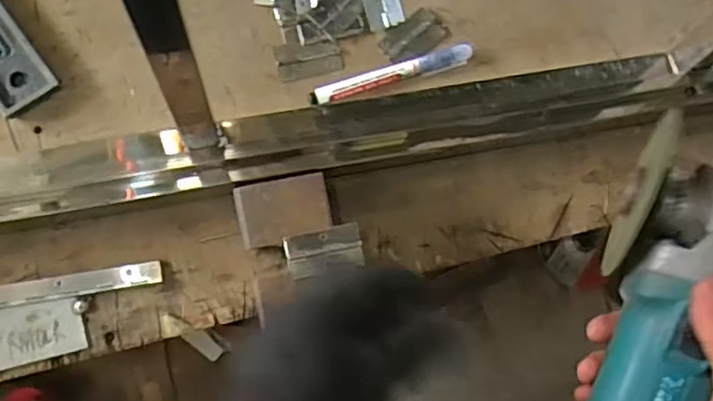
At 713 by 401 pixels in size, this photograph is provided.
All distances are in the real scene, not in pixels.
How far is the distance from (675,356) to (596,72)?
0.272m

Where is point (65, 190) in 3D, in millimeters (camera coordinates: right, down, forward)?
(-222, -8, 504)

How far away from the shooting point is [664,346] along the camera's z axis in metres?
0.346

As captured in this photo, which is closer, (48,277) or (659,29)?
(48,277)

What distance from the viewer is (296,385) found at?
31.8cm

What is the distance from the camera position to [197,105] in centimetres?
40.9

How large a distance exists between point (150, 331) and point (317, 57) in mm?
251

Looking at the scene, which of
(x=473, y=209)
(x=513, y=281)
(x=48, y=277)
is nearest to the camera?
(x=48, y=277)

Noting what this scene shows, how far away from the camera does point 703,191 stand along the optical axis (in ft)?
1.167

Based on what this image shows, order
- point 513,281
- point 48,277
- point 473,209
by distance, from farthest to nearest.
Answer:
point 513,281, point 473,209, point 48,277

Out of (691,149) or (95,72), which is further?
(691,149)

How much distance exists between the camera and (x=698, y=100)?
54.5 cm

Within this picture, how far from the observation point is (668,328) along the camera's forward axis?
34.5 cm

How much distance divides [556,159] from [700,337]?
251mm

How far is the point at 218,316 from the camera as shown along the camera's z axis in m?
0.508

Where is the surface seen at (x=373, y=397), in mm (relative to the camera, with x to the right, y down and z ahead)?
(9, 102, 338)

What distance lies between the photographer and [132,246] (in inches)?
19.95

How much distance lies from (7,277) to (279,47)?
0.273 metres

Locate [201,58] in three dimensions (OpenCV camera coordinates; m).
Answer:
(-0.122, -0.112, 0.526)

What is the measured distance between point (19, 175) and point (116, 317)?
0.130 meters

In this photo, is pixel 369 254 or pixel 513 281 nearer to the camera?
pixel 369 254

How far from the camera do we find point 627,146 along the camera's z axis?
555 mm

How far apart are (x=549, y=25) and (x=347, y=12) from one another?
0.172 meters
